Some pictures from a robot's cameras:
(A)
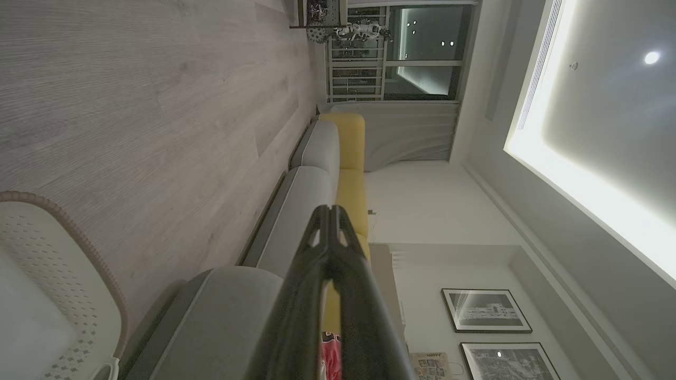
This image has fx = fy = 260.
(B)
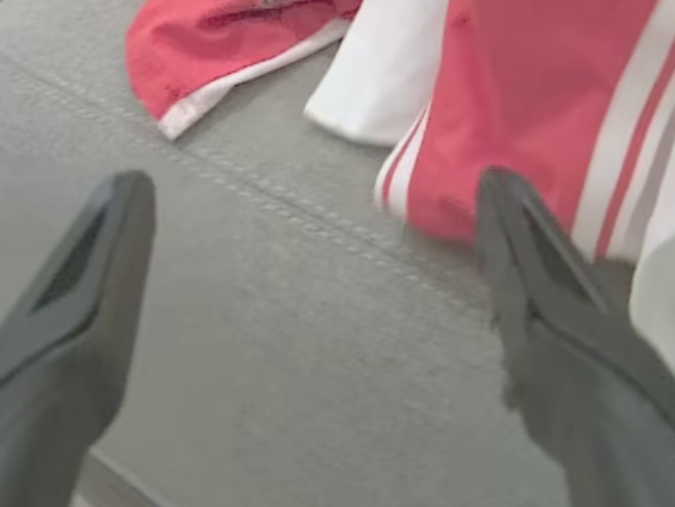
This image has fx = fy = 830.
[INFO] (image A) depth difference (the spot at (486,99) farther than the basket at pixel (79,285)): 3.16 m
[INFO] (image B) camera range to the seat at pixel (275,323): 0.37 m
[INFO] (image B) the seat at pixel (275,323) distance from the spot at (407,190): 0.10 m
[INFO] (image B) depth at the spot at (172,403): 0.44 m
